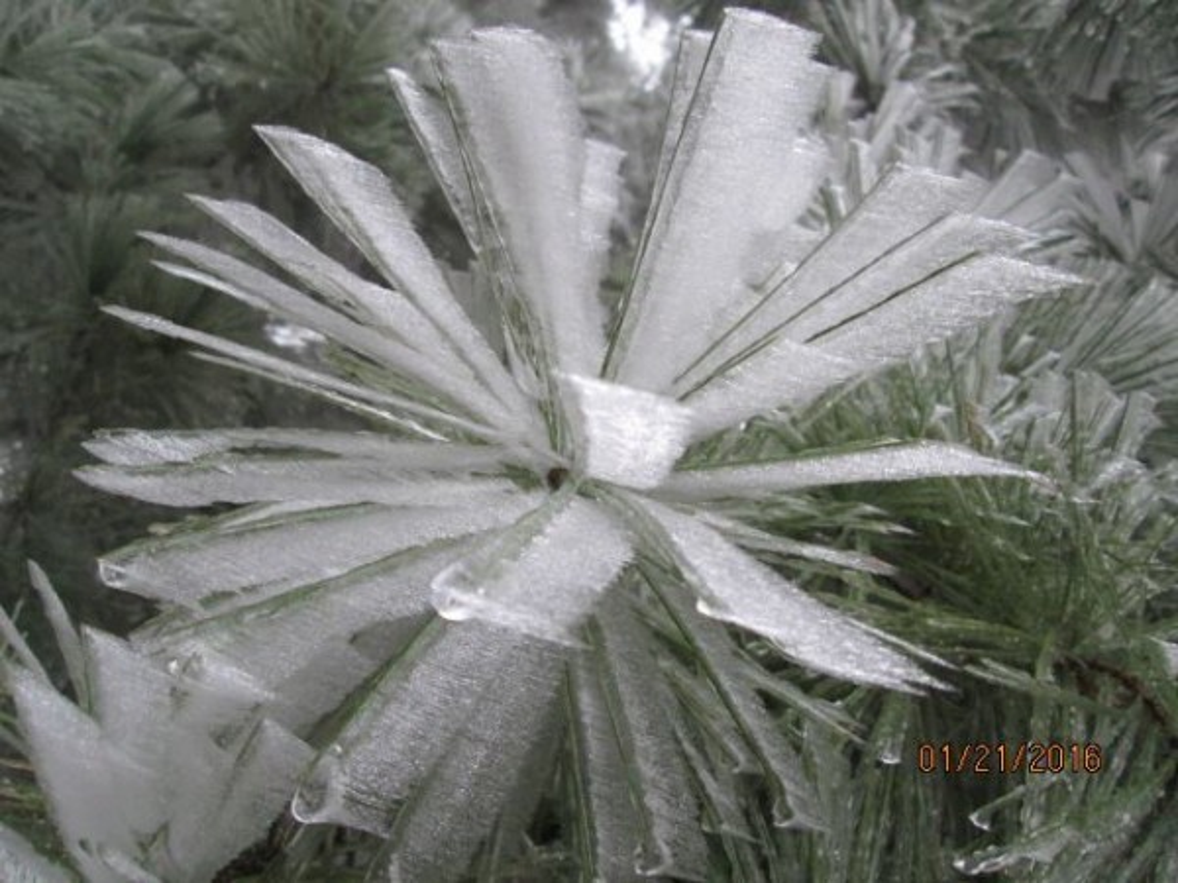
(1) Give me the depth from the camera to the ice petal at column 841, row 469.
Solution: Measured from the camera, the ice petal at column 841, row 469 is 373 mm away.
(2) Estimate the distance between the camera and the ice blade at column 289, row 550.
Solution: By my estimate, the ice blade at column 289, row 550 is 363 mm from the camera.
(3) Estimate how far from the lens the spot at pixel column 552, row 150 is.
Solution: The range from the camera to the spot at pixel column 552, row 150 is 396 mm.
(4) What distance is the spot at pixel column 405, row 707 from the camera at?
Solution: The spot at pixel column 405, row 707 sits 352 mm from the camera.
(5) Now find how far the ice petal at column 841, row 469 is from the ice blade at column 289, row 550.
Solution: Measured in 3D, the distance from the ice blade at column 289, row 550 to the ice petal at column 841, row 469 is 104 mm.
